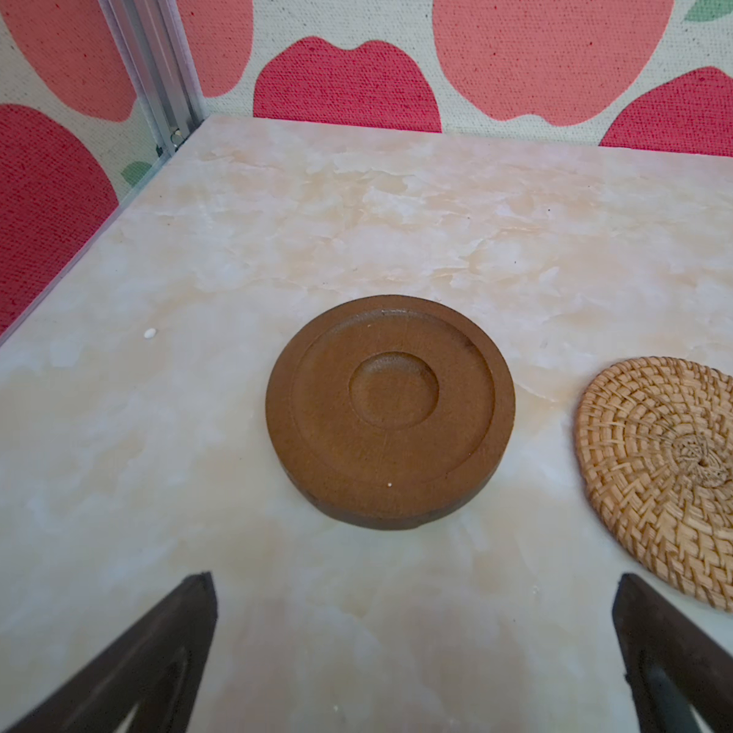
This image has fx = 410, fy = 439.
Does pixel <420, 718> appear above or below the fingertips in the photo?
Below
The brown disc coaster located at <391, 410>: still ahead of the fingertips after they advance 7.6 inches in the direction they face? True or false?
False
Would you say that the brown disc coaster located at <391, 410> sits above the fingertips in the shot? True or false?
True
